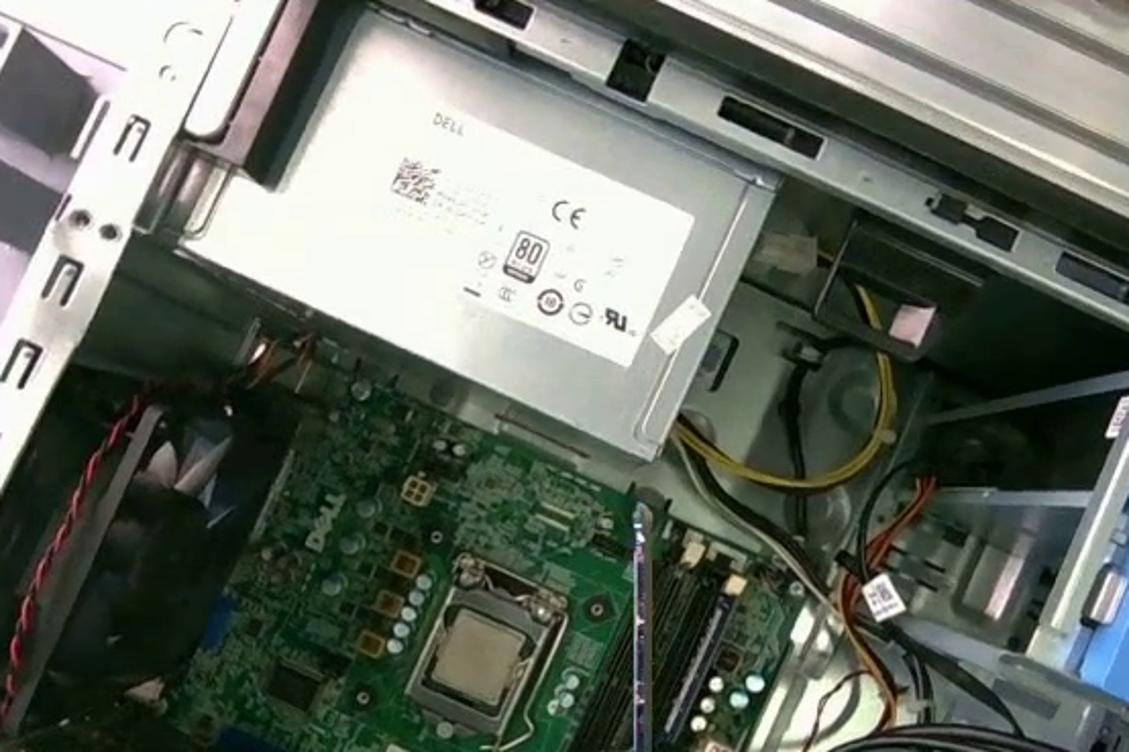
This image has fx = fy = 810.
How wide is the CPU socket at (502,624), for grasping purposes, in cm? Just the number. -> 4.8
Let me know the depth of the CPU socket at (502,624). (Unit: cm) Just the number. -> 33.8
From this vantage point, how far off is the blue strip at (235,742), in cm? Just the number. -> 33.3
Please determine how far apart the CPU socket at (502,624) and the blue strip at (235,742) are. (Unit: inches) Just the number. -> 4.8
